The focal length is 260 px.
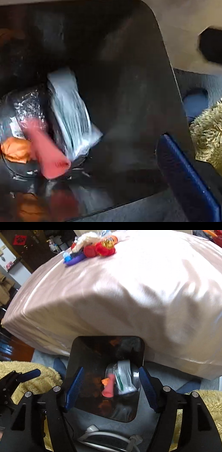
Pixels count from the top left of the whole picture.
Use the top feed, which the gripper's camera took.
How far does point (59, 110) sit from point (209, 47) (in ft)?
0.97

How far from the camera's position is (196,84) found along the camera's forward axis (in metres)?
0.55

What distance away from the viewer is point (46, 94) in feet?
1.31

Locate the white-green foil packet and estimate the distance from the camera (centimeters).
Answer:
(70, 113), 39.5 centimeters

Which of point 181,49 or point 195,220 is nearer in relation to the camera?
point 195,220

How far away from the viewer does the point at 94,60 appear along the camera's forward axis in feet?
1.25

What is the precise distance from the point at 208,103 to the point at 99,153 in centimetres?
28.7

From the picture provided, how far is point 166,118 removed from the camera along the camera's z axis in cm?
27.5

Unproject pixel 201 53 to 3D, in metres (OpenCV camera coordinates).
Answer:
(0.047, -0.027, 0.126)

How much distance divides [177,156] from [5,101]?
0.34 m

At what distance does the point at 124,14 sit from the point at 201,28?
0.320 ft

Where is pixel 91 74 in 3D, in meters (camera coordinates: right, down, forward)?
(-0.030, -0.055, 0.399)

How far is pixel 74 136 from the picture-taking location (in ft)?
1.29

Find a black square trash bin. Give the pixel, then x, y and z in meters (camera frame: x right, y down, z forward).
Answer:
(168,68), at (0.059, -0.041, 0.260)

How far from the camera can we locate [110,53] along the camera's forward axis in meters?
0.35

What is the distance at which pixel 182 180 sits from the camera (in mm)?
95

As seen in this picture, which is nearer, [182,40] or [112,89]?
[182,40]

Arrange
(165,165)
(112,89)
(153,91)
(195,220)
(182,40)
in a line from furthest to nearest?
(112,89)
(182,40)
(153,91)
(165,165)
(195,220)

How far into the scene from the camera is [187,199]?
9.1 centimetres
